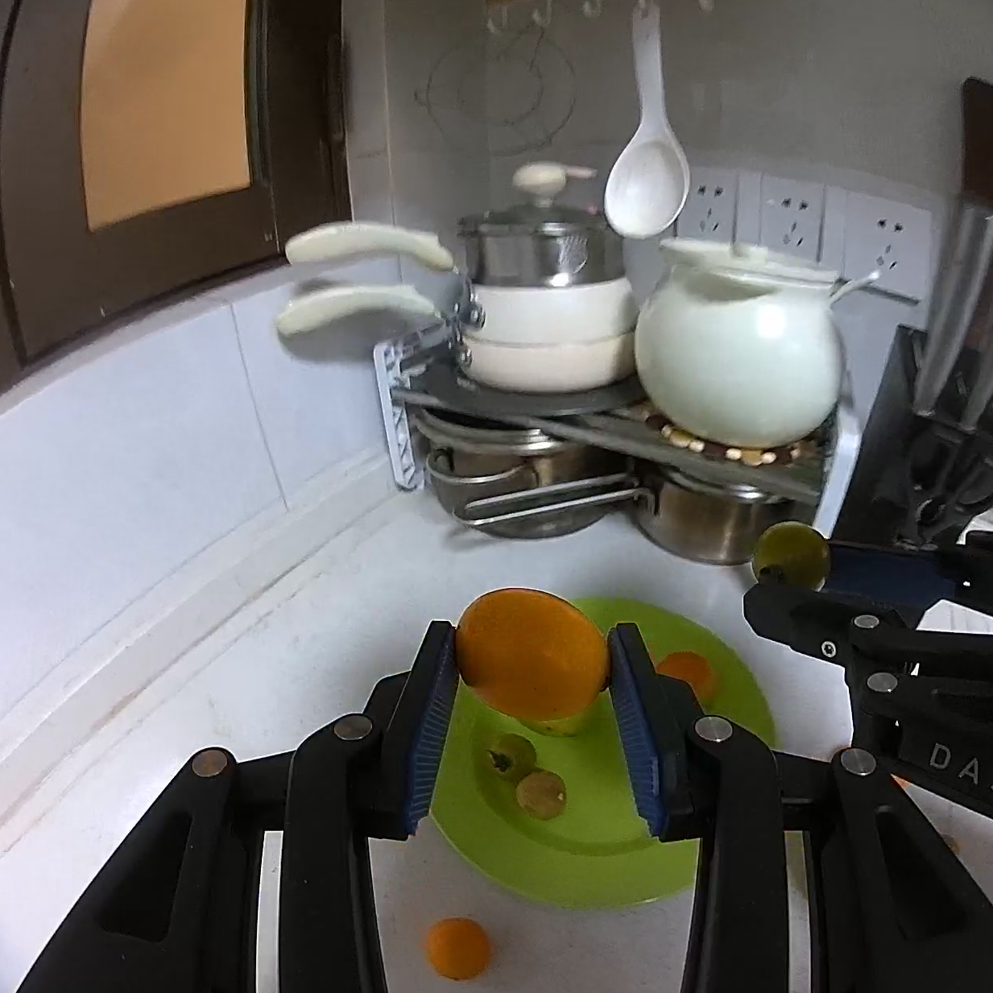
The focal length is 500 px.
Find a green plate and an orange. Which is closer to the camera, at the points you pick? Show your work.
Green plate: at (732, 688), depth ≈ 29.2 cm
Orange: at (533, 655), depth ≈ 10.2 cm
Depths: 10.2 < 29.2
Closer to the camera: orange
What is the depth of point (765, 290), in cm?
24.5
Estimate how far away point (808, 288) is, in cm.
24.3
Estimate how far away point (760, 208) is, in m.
0.365
